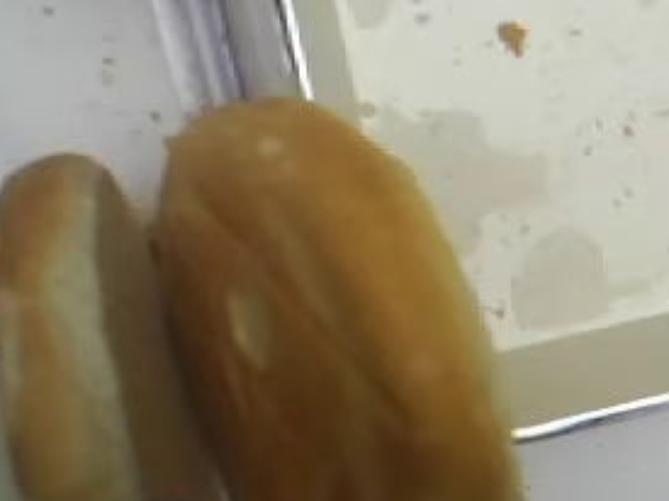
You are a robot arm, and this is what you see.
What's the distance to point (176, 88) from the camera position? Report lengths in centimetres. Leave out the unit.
22.9
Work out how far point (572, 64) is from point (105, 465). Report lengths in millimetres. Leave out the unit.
125
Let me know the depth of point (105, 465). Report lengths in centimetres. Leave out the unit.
14.8
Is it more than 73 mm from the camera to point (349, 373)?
Yes.
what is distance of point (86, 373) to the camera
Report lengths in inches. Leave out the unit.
5.9
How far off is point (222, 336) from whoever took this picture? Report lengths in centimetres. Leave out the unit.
19.1
